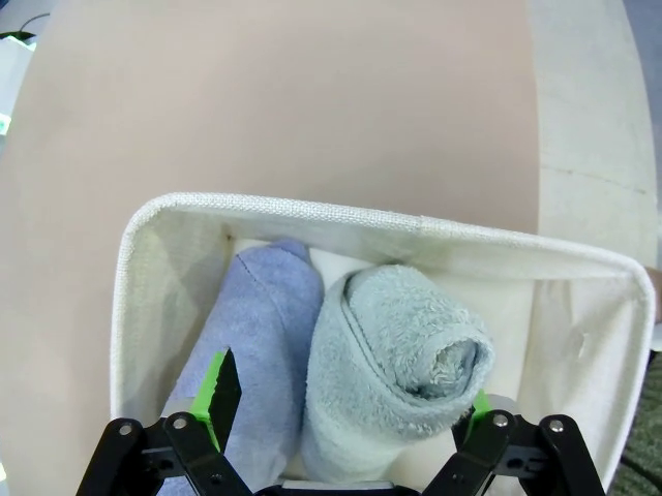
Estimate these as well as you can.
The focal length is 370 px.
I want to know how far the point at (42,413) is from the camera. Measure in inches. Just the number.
12.2
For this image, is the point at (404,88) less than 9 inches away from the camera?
No.
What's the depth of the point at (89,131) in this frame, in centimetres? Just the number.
31.6
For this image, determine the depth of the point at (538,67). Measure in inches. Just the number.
45.1
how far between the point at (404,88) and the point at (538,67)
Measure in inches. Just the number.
49.2
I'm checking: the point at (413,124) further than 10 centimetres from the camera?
Yes.
